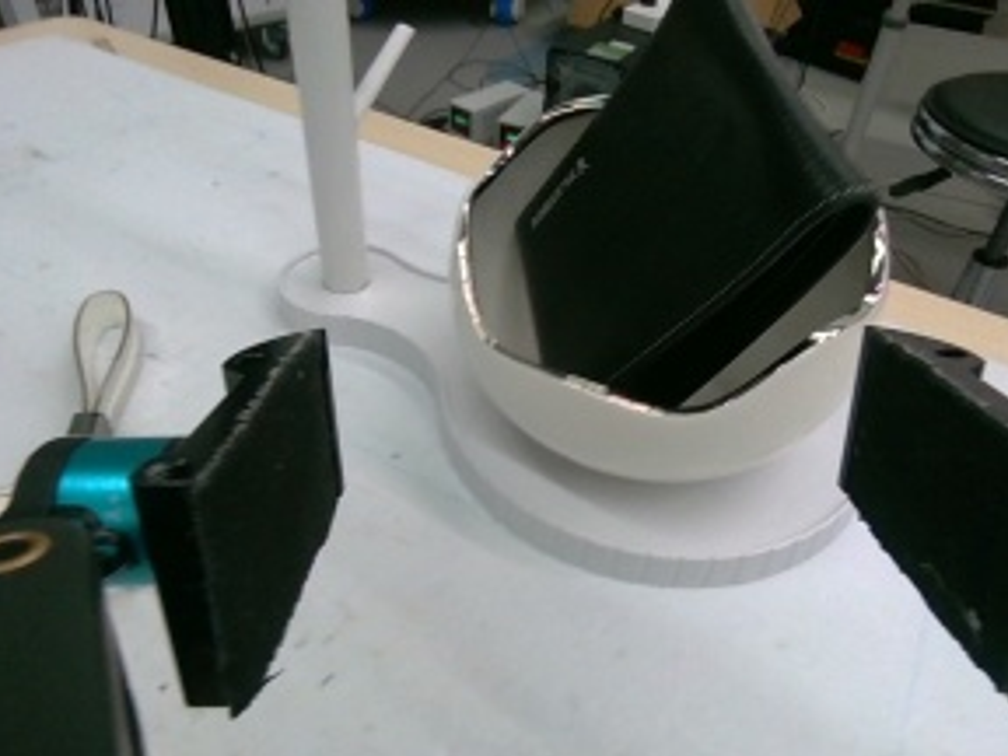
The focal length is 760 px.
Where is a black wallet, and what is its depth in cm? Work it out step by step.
Position in the image: (705, 204)
Opposite edges: (541, 347), (793, 95)
Apparent size = √((793 − 541)² + (347 − 95)²) = 356 px
Real size ≈ 10.4 cm
Distance from the camera = focal length × real size ÷ apparent size = 760 × 10.4 ÷ 356 = 22.2 cm
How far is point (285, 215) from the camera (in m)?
0.394
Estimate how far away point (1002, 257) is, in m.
1.040
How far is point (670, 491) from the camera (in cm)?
24.9
